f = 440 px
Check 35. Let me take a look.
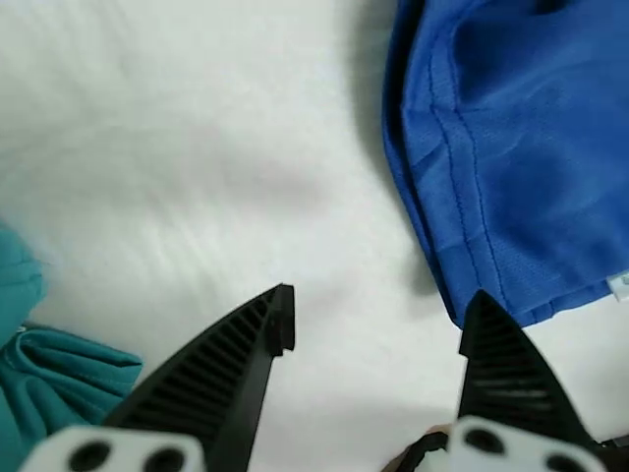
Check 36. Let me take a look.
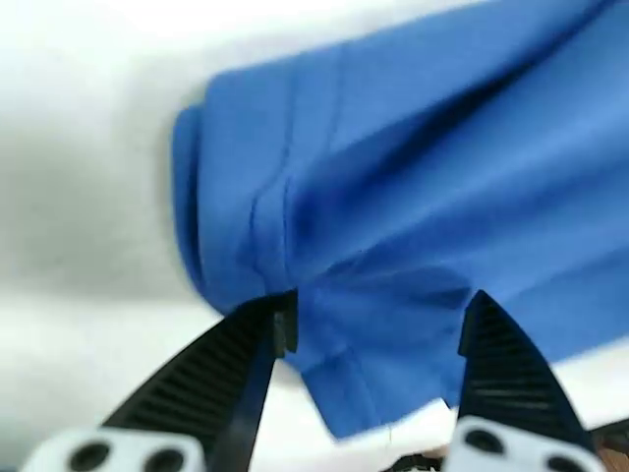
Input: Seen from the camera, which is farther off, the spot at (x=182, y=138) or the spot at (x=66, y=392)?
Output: the spot at (x=66, y=392)
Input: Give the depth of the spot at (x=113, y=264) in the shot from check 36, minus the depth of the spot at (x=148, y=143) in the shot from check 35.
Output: -32 mm
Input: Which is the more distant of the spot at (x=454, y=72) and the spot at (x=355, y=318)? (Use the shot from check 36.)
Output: the spot at (x=355, y=318)
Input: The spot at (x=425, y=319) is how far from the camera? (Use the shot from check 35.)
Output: roughly 192 mm
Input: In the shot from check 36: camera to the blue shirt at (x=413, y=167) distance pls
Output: roughly 95 mm
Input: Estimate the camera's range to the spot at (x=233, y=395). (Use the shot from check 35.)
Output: roughly 90 mm
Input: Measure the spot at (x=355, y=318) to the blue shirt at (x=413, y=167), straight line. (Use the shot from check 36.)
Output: roughly 55 mm
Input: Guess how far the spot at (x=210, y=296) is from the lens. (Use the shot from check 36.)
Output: roughly 114 mm
